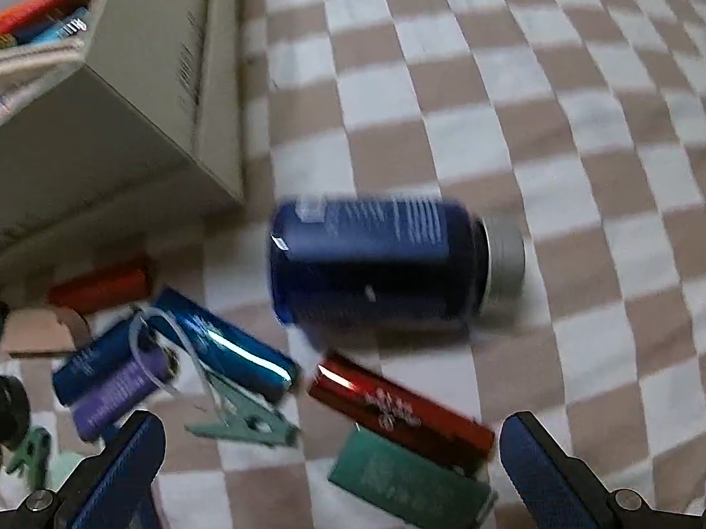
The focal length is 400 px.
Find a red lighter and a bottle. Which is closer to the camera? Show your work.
Red lighter: pixel (386, 408), depth ≈ 15.5 cm
Bottle: pixel (346, 260), depth ≈ 12.8 cm
Compare the depths: 12.8 < 15.5
Closer: bottle
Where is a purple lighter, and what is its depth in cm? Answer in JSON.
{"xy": [128, 388], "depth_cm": 17.6}
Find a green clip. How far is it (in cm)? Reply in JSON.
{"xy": [253, 422], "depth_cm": 16.5}
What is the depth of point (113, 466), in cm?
7.6
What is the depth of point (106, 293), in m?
0.192
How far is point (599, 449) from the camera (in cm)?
13.8
